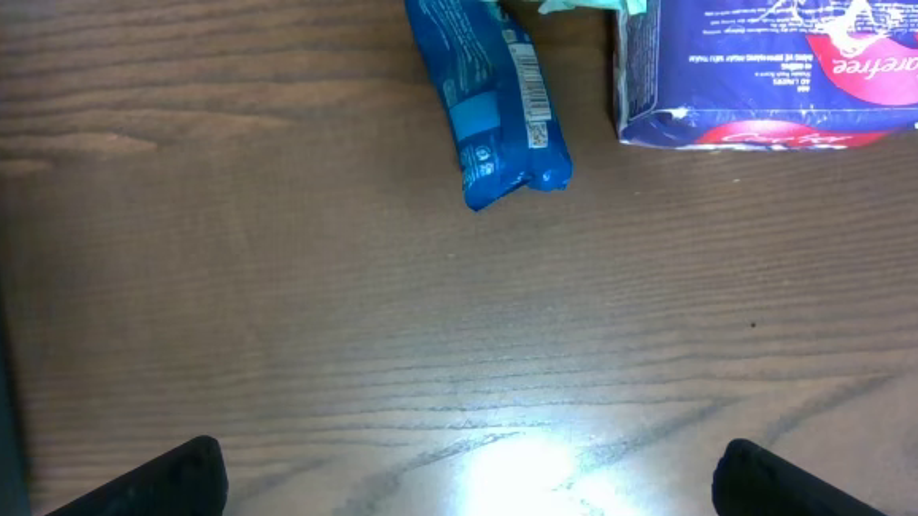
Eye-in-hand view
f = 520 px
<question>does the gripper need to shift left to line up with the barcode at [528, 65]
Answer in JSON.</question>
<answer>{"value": false}</answer>
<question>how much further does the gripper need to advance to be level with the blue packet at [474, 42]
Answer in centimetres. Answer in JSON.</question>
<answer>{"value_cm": 18.8}</answer>
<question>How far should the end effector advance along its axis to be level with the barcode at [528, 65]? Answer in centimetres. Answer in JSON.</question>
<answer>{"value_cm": 18.2}</answer>
